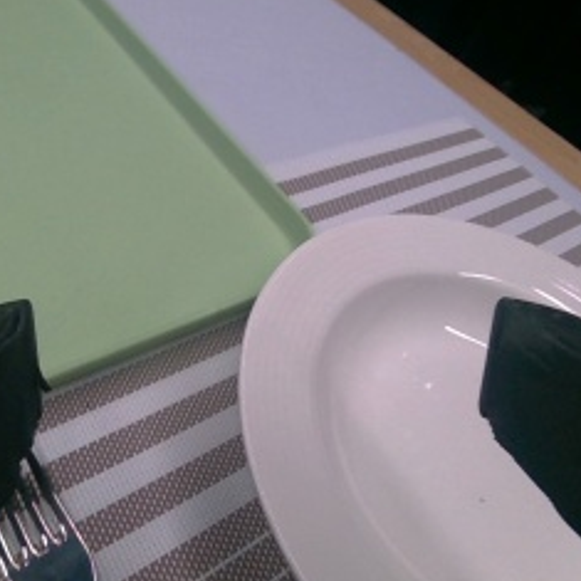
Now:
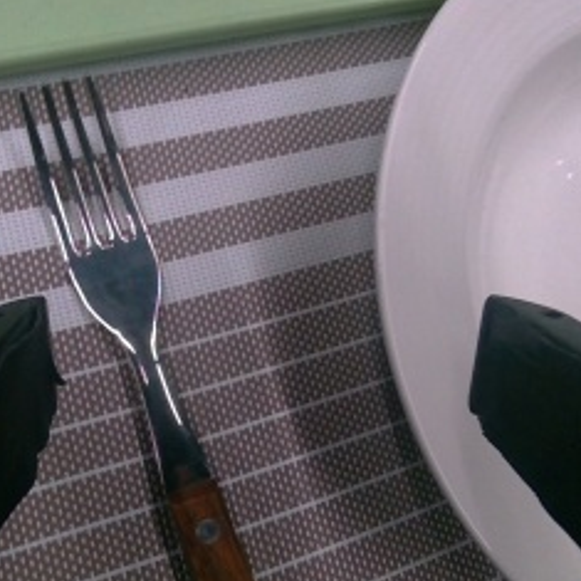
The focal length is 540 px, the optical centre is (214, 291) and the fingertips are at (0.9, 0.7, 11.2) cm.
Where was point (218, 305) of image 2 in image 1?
[150, 578]
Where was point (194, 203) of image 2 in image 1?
[111, 494]
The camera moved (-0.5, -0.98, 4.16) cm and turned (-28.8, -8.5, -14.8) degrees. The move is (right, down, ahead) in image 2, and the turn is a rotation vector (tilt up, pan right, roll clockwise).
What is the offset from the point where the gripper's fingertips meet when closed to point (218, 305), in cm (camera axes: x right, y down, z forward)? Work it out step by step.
Match in image 1: (150, 578)
Lens distortion: small, but the parallax is too slight for a reliable depth
Depth by eye ~ 14.9 cm
Right of the camera = (x - centre x) * depth / focal length = (218 - 214) * 14.9 / 540 = 0.1 cm
Down from the camera = (y - centre y) * depth / focal length = (305 - 291) * 14.9 / 540 = 0.4 cm
Offset = (right, down, depth) - fingertips = (0.1, 0.4, 14.9) - (0.9, 0.7, 11.2) = (-0.8, -0.3, 3.7) cm
Between the fingers? no
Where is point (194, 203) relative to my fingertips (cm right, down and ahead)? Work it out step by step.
Match in image 1: (111, 494)
Lens distortion: small
Corrected for the turn = (111, 494) rotated by (28.8, 8.5, 14.8) degrees = (185, 194)
Disparity in x = 185 - 194 = -9 px, too small to triangulate
Depth by eye ~ 15.2 cm
Right of the camera = (x - centre x) * depth / focal length = (194 - 214) * 15.2 / 540 = -0.6 cm
Down from the camera = (y - centre y) * depth / focal length = (203 - 291) * 15.2 / 540 = -2.5 cm
Offset = (right, down, depth) - fingertips = (-0.6, -2.5, 15.2) - (0.9, 0.7, 11.2) = (-1.5, -3.2, 4.0) cm
Between the fingers? no
